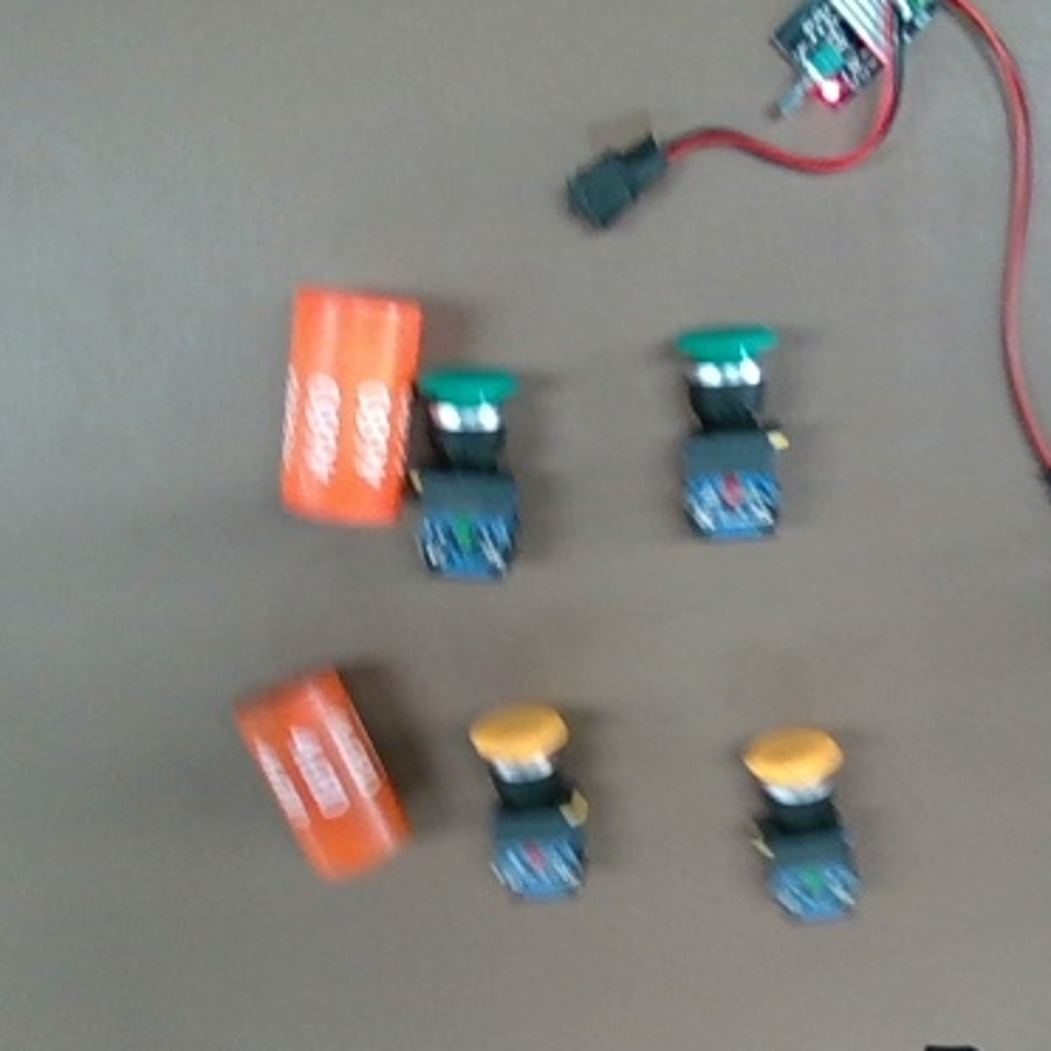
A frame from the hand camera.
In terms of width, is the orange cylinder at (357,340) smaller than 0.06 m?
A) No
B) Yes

B

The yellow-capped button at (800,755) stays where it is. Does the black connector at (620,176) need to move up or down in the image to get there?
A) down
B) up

A

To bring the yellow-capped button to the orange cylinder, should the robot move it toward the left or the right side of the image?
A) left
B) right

A

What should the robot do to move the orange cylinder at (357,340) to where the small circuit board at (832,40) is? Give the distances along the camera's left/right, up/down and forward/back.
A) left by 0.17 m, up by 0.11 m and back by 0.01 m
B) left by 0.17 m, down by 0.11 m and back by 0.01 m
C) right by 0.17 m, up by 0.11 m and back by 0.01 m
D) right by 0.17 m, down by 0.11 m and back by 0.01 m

C

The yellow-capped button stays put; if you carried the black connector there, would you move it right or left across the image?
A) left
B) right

B

